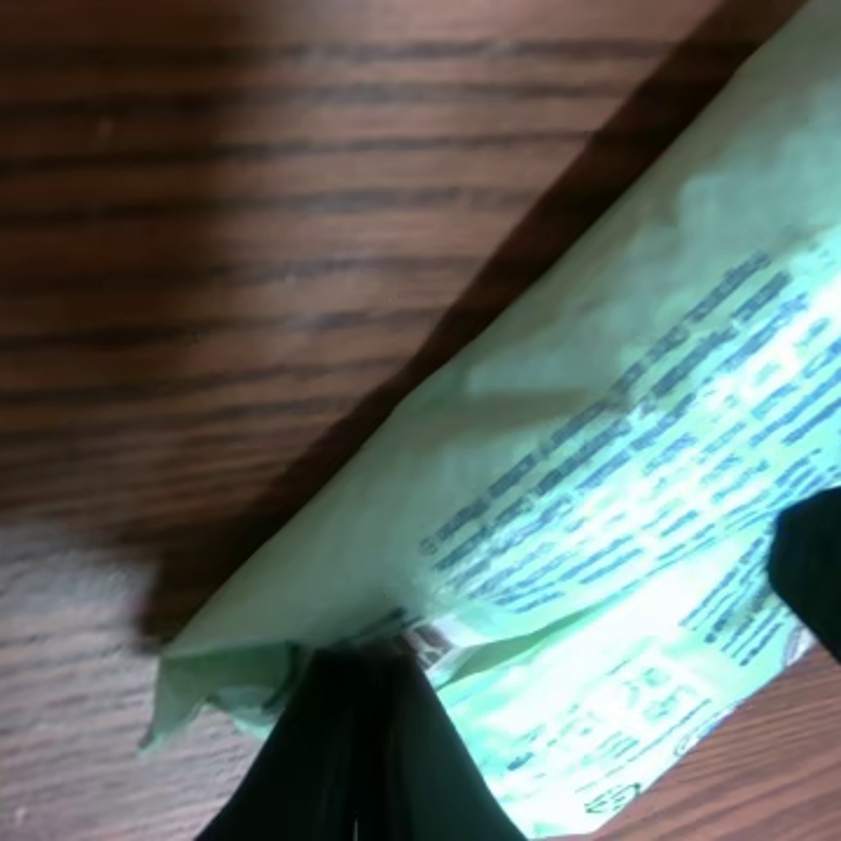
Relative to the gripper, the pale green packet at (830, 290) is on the right.
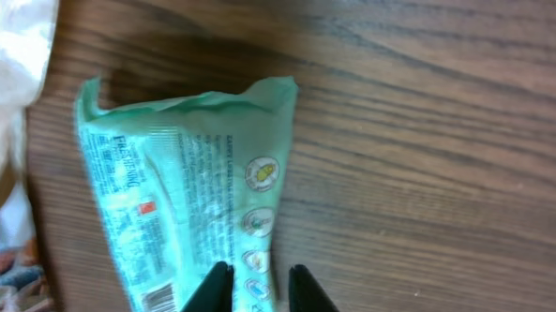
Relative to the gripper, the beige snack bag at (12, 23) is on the left.
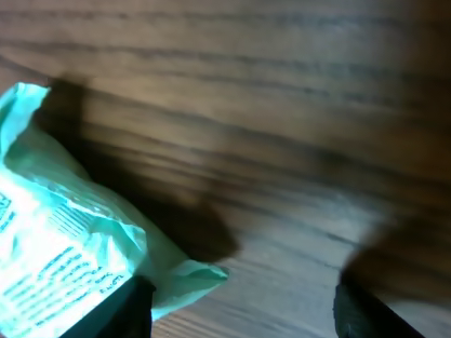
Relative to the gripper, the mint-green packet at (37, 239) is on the left.
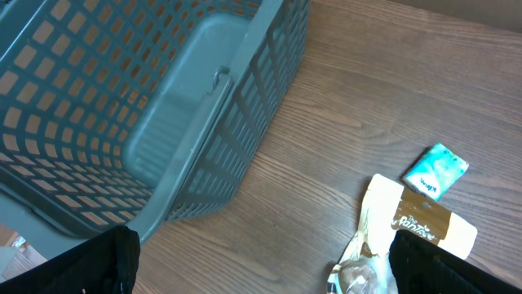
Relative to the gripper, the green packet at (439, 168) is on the right.
